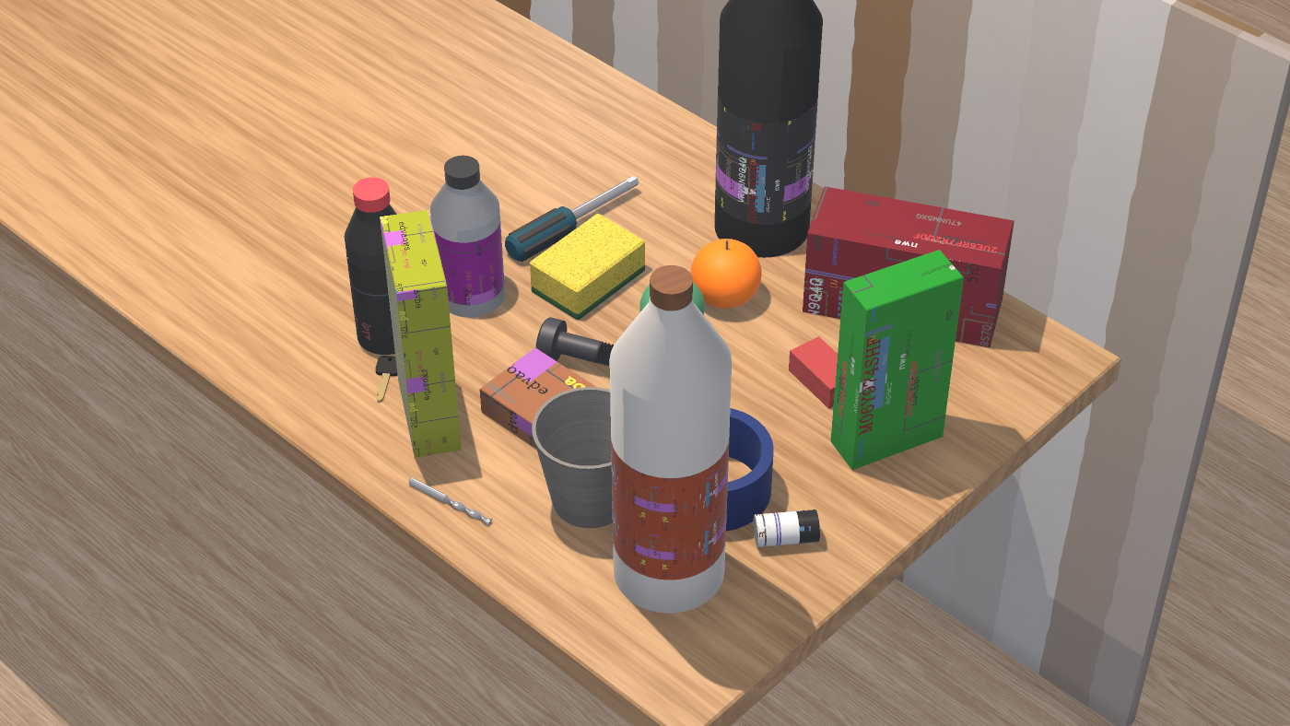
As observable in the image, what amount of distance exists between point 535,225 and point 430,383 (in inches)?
10.90

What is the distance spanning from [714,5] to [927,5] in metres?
0.30

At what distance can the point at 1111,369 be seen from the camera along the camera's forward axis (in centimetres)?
193.6

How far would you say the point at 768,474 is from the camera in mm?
1787

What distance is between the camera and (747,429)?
1.82 m

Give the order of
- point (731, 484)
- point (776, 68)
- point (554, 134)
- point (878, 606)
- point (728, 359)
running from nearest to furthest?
point (728, 359) → point (731, 484) → point (776, 68) → point (554, 134) → point (878, 606)

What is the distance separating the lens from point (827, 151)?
2.35 m

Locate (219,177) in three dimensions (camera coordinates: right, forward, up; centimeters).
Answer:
(-40.4, 211.6, 17.6)

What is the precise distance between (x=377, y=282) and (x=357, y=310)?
4.8cm

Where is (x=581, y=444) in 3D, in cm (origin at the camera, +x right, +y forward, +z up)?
(-5.2, 182.3, -6.7)

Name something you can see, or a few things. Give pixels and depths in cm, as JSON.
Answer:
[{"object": "key", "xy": [385, 370], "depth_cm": 192.3}]

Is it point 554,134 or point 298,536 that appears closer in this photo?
point 554,134

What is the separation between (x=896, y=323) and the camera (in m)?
1.74

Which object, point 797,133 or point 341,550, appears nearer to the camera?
point 797,133

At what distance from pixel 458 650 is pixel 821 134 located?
2.460ft

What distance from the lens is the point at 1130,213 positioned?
208.5 cm

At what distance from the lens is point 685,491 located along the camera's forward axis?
1640 mm

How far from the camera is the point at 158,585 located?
2.67 m
